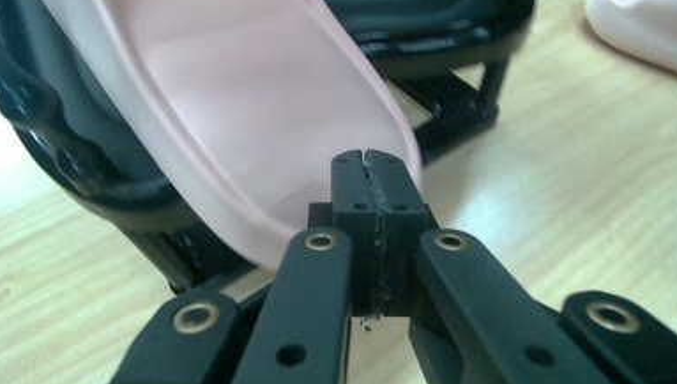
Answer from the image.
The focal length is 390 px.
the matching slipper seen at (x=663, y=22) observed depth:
31.8 centimetres.
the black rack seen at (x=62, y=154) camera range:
14.2 centimetres.
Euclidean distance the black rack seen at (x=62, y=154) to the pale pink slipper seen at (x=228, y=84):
6.7 centimetres.
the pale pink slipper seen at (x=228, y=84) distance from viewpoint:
15.5 centimetres.
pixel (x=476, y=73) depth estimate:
34.5 centimetres.
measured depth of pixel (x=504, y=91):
32.9 centimetres.
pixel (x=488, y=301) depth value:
6.1 centimetres.
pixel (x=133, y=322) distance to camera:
23.0 centimetres.
